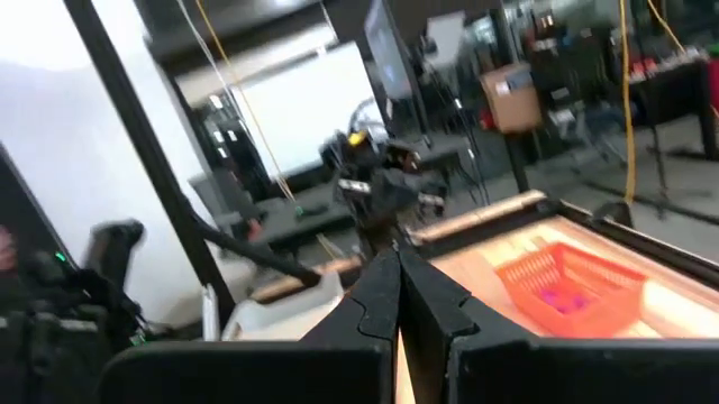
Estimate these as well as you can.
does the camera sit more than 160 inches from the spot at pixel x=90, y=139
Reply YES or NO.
NO

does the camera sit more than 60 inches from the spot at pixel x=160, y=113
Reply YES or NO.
YES

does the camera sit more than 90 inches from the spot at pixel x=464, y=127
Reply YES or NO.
YES

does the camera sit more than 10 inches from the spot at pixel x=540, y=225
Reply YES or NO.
YES

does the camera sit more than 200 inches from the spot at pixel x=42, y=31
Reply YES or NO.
NO

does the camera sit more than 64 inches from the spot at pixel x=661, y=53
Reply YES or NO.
YES

